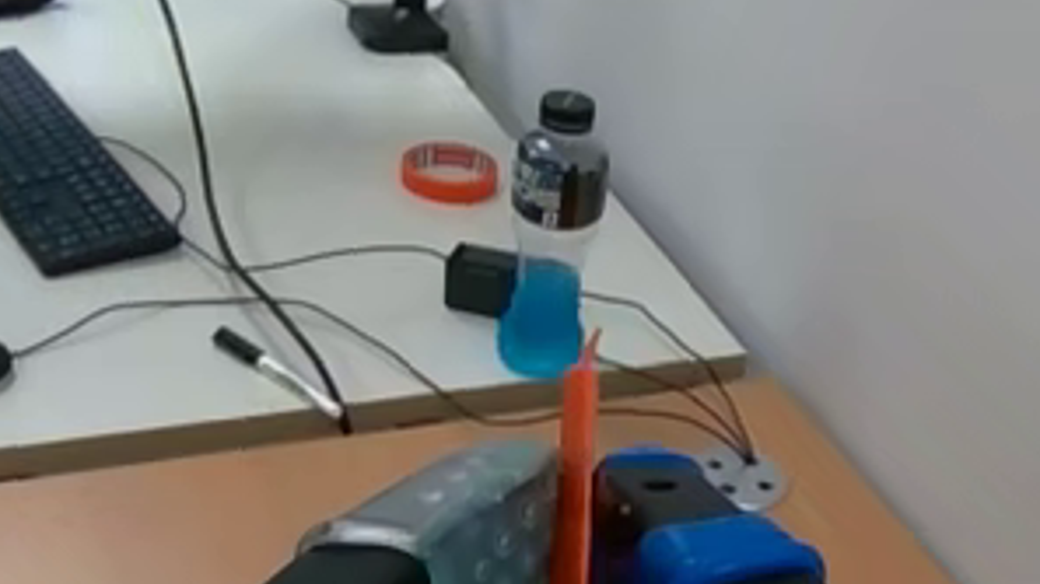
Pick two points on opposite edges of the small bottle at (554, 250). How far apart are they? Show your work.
True size ≈ 22.3 cm
Edges: (543, 377), (568, 91)
Apparent size = √((568 − 543)² + (377 − 91)²) = 287 px
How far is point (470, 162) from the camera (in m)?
1.306
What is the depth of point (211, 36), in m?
1.453
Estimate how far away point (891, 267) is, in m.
0.987
